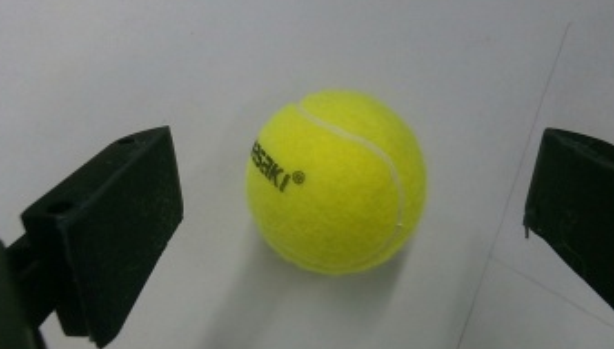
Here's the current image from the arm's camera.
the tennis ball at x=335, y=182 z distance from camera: 117 millimetres
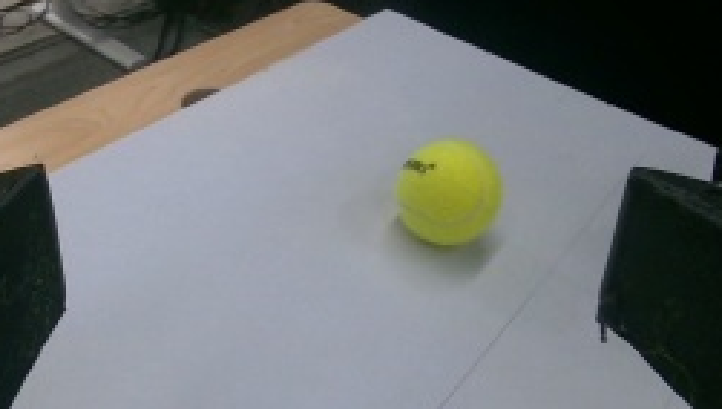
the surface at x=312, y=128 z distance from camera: 505 millimetres
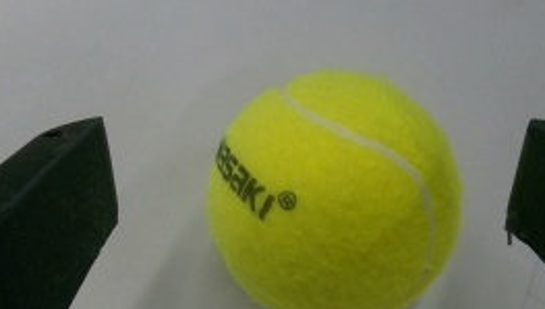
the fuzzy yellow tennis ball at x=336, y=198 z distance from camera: 90 millimetres
